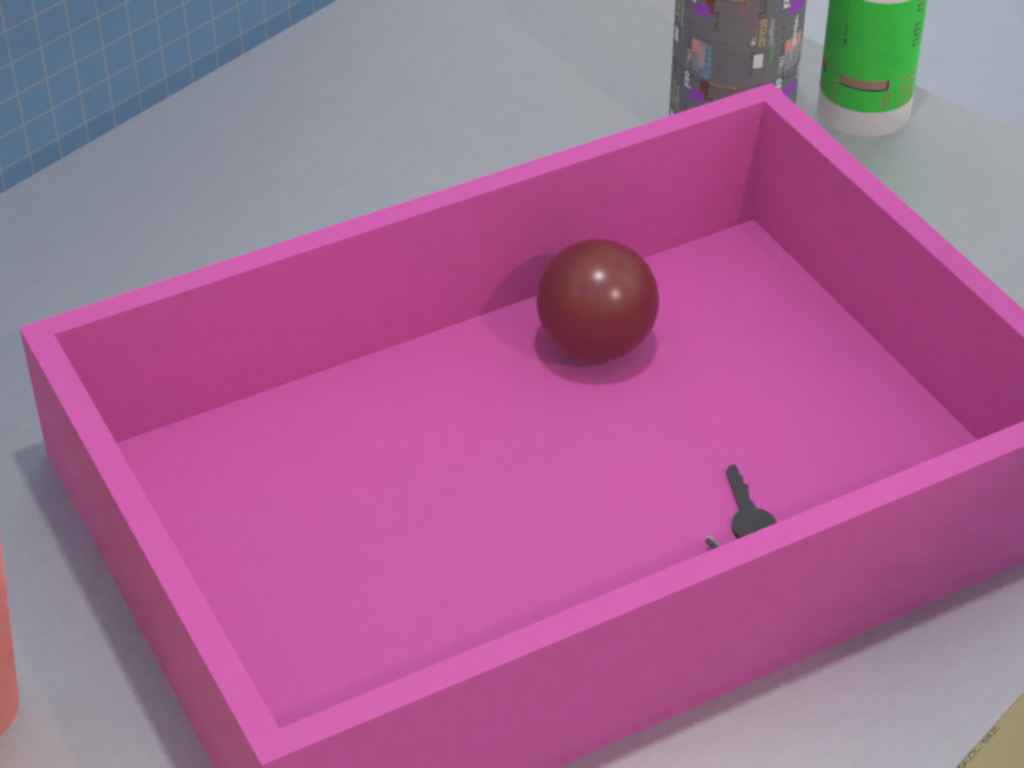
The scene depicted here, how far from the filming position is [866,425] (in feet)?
3.07

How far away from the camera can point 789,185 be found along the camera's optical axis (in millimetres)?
1003

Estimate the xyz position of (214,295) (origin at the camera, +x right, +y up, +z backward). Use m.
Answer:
(-0.130, 0.039, -0.904)

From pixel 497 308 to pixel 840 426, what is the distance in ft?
0.57

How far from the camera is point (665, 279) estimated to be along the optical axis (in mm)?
1012

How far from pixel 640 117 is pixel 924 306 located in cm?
24.5

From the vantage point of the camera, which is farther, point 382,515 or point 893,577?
point 382,515

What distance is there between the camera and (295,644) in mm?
842

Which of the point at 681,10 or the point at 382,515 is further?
the point at 681,10

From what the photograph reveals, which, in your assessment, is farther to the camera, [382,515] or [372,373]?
[372,373]

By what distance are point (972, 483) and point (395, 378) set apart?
277 mm

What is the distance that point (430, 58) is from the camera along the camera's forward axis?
3.809 ft

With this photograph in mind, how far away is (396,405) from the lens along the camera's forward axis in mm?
947

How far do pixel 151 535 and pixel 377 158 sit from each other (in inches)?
14.06

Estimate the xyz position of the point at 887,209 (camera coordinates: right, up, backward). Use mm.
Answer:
(169, 79, -935)

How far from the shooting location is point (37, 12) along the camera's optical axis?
1184 mm

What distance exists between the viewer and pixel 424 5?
120.1 centimetres
